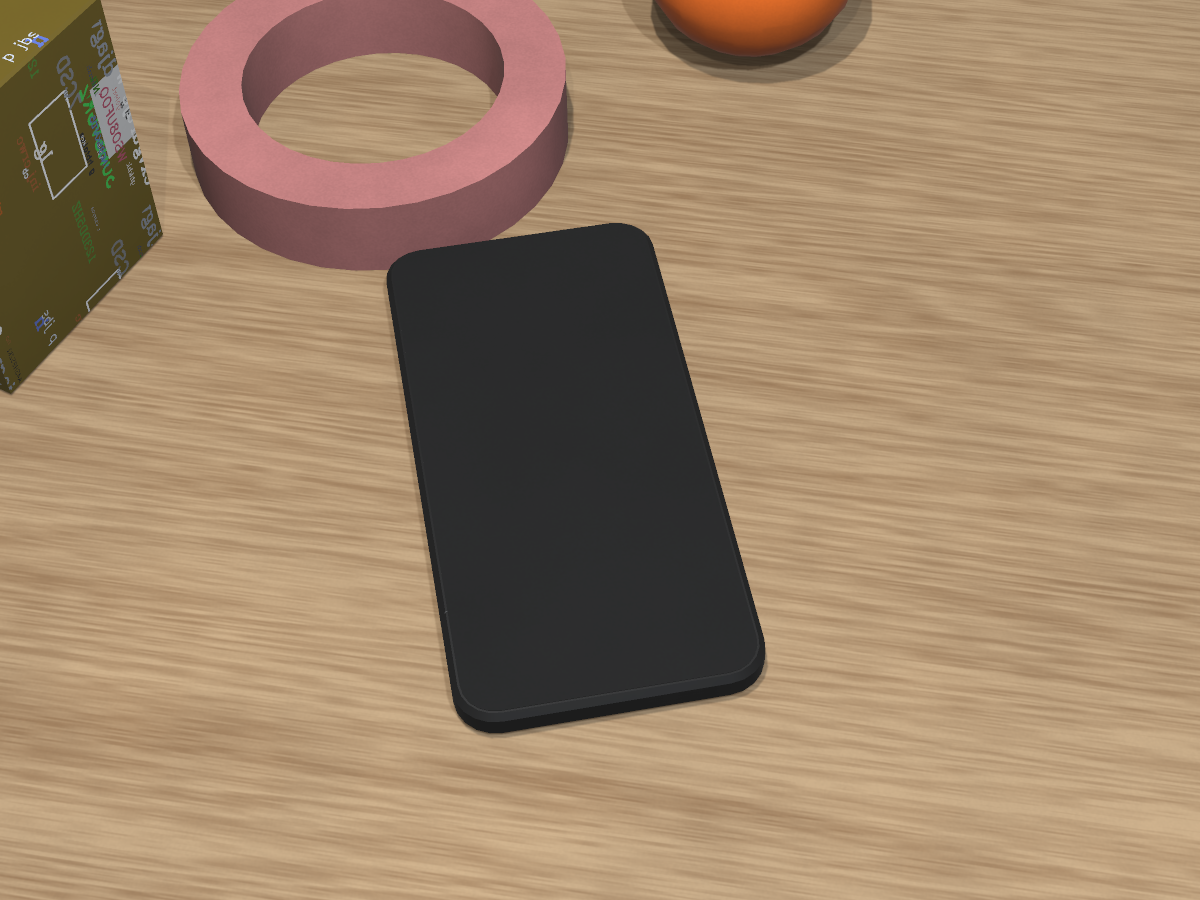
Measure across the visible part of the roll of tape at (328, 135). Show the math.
Real span ≈ 10.8 cm
Endpoints: (187, 135), (567, 135)
Apparent span = 567 − 187 = 380 px
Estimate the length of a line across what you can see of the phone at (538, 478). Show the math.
Real span ≈ 7.4 cm
Endpoints: (421, 497), (710, 451)
Apparent span = √((710 − 421)² + (497 − 451)²) = 293 px
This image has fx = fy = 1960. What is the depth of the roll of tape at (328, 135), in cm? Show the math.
Depth = focal length × real span ÷ apparent span = 1960 × 10.8 ÷ 380 = 55.7 cm
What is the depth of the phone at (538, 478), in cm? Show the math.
Depth = focal length × real span ÷ apparent span = 1960 × 7.4 ÷ 293 = 49.5 cm
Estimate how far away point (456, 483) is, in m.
0.493
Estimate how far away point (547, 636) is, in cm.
46.4
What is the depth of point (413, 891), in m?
0.432
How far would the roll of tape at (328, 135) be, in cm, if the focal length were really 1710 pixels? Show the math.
Depth = focal length × real span ÷ apparent span = 1710 × 10.8 ÷ 380 = 48.6 cm
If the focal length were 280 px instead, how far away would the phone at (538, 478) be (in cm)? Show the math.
Depth = focal length × real span ÷ apparent span = 280 × 7.4 ÷ 293 = 7.1 cm
